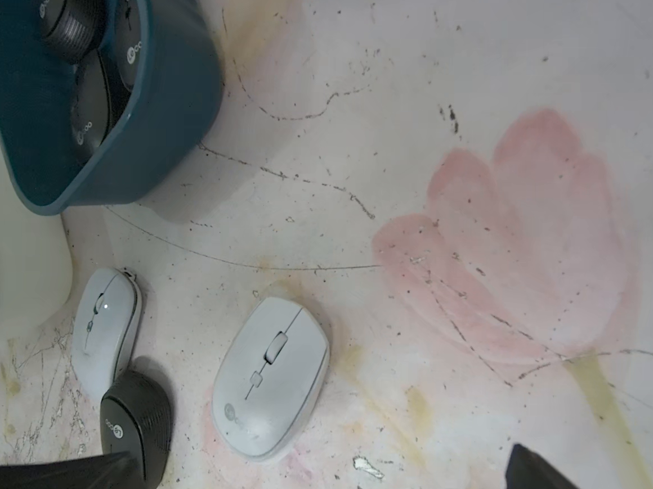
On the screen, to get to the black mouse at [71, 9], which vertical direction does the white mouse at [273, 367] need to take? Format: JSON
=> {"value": "up"}
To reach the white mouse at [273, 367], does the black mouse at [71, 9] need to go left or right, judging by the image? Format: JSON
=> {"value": "right"}
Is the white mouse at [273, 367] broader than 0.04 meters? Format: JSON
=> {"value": true}
